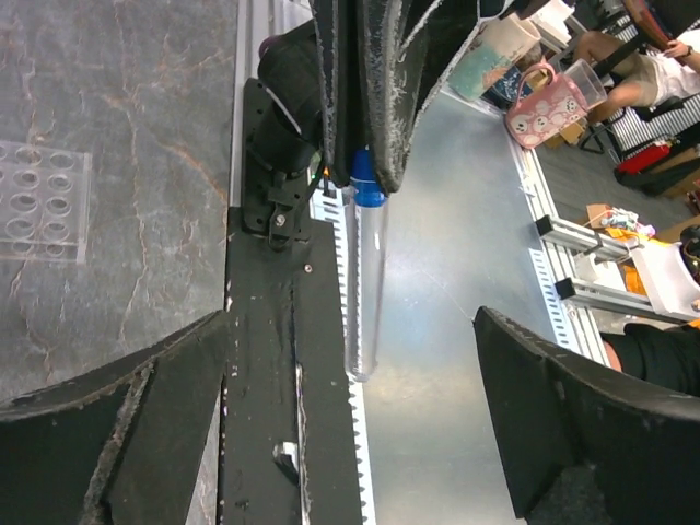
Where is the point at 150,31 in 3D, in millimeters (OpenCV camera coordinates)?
(-214, -243, 442)

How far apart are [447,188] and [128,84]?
0.41 meters

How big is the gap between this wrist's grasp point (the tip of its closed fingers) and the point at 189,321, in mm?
231

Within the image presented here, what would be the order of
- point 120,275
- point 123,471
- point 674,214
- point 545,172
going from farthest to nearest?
1. point 674,214
2. point 545,172
3. point 120,275
4. point 123,471

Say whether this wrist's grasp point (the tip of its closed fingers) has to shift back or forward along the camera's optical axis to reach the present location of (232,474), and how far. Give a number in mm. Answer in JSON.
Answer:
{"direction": "forward", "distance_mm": 159}

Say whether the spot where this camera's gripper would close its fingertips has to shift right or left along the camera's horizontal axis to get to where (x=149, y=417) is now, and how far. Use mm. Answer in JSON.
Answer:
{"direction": "left", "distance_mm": 43}

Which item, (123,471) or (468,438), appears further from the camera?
(468,438)

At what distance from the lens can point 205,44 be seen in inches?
18.75

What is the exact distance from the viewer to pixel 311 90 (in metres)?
0.34

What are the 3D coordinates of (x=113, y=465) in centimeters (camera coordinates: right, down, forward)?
(-4.5, 3.7, 7.8)

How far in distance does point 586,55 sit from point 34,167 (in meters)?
3.97

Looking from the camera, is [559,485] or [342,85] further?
[342,85]

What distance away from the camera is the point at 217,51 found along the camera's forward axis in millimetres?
482

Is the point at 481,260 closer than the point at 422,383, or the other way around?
the point at 422,383

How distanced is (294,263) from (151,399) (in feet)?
1.06

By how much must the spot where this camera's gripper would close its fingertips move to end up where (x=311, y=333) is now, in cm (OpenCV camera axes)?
(-3.9, 4.4, 24.1)

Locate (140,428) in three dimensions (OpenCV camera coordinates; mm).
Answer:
(-44, 34, 88)

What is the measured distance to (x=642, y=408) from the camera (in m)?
0.06

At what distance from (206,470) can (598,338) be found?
0.61 metres

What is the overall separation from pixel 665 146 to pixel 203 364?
4.71 metres

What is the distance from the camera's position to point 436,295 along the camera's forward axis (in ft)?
1.66

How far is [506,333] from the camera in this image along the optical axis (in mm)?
119

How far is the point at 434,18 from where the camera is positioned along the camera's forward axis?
0.15m

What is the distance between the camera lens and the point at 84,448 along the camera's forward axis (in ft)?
0.23

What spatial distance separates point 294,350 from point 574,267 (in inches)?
21.87

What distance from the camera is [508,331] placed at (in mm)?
118

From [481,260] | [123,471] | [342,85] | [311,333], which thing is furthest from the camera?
[481,260]
